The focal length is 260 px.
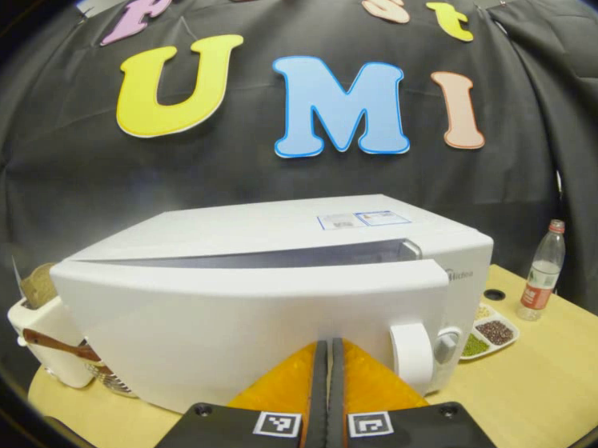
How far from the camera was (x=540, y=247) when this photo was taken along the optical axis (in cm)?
31.9

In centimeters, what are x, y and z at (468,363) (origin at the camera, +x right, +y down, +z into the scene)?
(26.7, 26.2, 28.8)

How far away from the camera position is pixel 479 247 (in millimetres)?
171

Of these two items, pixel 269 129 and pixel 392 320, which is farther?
pixel 269 129

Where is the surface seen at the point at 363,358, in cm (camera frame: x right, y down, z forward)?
(3.2, 8.2, 11.7)

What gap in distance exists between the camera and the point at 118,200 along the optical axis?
1.827 ft

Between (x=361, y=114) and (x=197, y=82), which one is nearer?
(x=197, y=82)

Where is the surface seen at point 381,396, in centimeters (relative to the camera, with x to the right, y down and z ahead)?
(3.1, 8.2, 7.9)

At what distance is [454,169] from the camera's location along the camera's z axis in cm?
67.8

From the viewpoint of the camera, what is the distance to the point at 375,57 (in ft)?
1.92

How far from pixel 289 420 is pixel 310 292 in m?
0.09

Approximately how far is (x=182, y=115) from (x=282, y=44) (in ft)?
1.15

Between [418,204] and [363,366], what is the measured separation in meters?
0.69

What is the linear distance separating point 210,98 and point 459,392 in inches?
33.21

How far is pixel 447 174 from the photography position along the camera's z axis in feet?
2.24

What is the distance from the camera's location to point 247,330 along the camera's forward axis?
15.2cm

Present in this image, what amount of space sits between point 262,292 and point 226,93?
622 millimetres

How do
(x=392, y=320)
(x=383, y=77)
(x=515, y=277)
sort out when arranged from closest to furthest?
(x=392, y=320) < (x=515, y=277) < (x=383, y=77)

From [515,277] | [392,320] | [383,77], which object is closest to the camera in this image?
[392,320]

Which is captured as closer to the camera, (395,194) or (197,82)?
(197,82)

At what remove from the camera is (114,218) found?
1.837 ft

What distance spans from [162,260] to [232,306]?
9.0cm

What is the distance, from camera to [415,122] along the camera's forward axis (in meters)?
0.66
